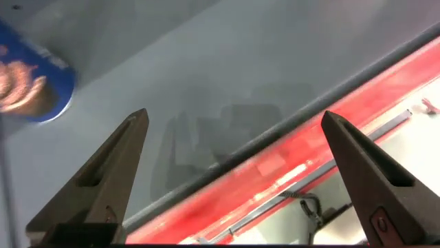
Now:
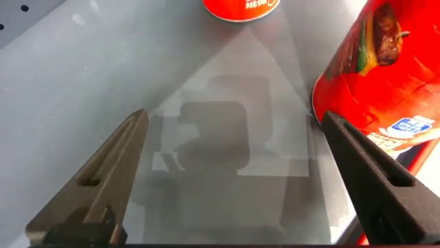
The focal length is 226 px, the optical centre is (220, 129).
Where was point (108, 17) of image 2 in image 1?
out of view
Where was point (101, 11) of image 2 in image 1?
out of view
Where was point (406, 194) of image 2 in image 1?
on the gripper
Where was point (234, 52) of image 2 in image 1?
out of view
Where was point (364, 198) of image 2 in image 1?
on the gripper
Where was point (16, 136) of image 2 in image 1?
out of view
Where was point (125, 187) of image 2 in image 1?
on the gripper
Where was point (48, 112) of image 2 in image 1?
out of view
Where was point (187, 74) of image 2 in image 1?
out of view
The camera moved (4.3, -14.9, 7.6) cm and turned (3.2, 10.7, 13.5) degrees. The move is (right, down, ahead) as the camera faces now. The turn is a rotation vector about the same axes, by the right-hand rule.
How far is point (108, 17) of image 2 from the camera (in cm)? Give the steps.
Same point in image 1: out of view, so can't triangulate
Depth by eye ≈ 19.8 cm
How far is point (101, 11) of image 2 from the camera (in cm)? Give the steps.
Same point in image 1: out of view, so can't triangulate
Depth by eye ≈ 20.2 cm
